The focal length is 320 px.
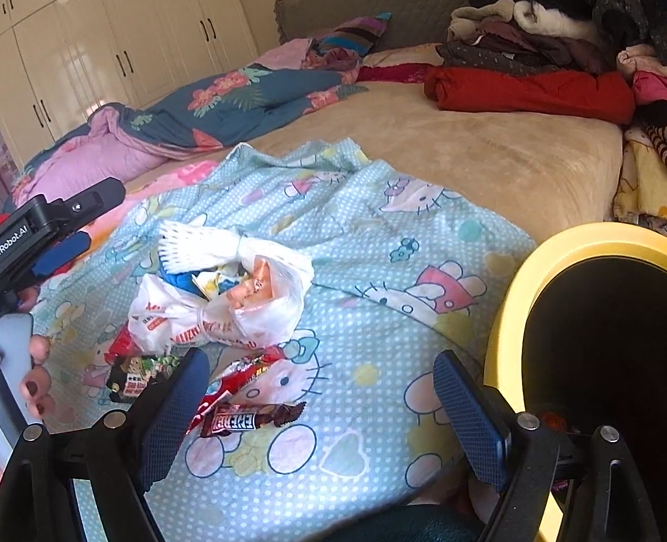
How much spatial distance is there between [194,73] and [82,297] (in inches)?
105.66

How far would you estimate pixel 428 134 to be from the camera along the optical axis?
21.05 inches

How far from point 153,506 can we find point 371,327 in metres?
0.21

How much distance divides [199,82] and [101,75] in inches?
71.55

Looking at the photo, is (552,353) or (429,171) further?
(429,171)

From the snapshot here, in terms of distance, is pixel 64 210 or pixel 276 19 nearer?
pixel 64 210

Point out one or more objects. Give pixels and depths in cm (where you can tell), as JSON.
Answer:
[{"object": "brown candy bar wrapper", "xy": [250, 418], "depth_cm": 17.0}, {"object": "yellow-rimmed black trash bin", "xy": [634, 392]}, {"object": "red folded garment", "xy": [529, 92], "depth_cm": 51.1}]

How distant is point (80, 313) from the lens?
0.34m

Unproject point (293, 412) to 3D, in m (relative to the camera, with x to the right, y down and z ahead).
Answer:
(-0.023, 0.081, 0.172)

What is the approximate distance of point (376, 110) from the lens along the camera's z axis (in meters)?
0.76

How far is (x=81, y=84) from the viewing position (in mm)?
1614

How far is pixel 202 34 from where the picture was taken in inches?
81.88

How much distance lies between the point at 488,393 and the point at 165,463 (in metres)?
0.10

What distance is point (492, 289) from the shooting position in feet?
0.77

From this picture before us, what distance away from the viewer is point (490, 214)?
289 millimetres

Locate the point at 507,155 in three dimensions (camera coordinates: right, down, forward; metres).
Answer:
(0.258, -0.168, 0.405)

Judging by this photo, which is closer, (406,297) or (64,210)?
(64,210)

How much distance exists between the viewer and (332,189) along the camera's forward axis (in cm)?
40.8
